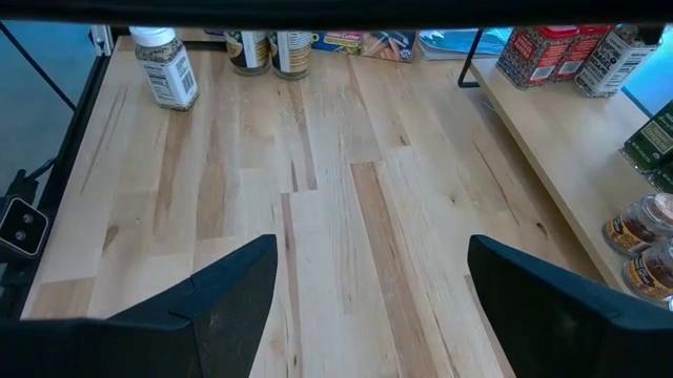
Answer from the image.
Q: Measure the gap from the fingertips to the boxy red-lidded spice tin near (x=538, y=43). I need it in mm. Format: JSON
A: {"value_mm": 436}
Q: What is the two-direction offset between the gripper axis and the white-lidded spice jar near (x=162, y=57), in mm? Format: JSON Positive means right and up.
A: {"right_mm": -219, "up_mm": 64}
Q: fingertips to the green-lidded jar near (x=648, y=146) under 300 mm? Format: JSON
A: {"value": false}
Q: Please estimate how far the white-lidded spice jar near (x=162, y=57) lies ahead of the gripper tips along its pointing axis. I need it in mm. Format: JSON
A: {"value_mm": 320}
